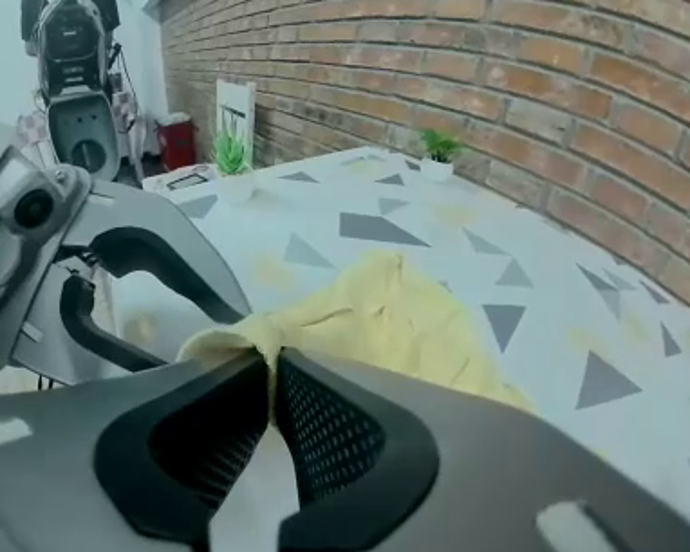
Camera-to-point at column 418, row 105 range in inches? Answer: Approximately 20.2 inches
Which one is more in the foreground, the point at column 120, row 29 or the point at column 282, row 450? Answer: The point at column 282, row 450
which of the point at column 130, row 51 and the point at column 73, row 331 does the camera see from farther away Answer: The point at column 130, row 51
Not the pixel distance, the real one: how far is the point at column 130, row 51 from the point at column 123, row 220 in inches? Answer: Approximately 102.4 inches
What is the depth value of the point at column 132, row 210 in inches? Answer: Approximately 3.9 inches
